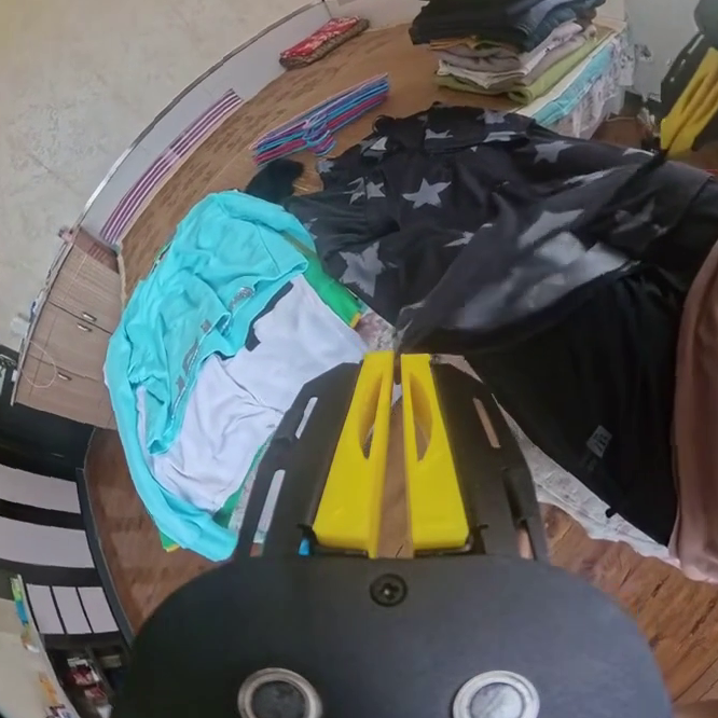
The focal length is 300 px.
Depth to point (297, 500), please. About 7.0cm
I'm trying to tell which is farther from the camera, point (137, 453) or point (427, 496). Point (137, 453)
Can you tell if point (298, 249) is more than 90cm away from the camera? No
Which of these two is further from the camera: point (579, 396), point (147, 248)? Point (147, 248)
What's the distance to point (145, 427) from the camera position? About 52.7cm
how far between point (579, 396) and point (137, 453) About 72.2cm
